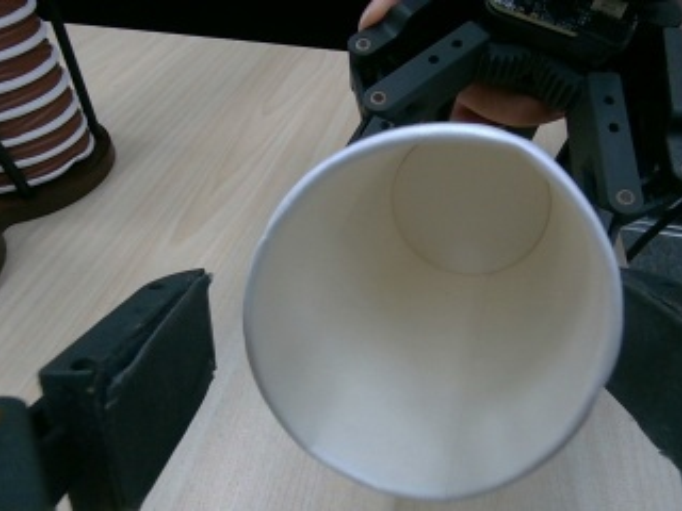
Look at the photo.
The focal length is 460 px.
Question: Identify whichever of the surface at [638, 320] and the surface at [631, 141] lies farther from the camera.
Answer: the surface at [631, 141]

Question: Identify whichever of the surface at [393, 60] and the surface at [65, 241] lies farther from the camera.
Answer: the surface at [65, 241]

Question: Identify whichever of the surface at [638, 384] and the surface at [625, 482] lies farther from the camera.
Answer: the surface at [625, 482]

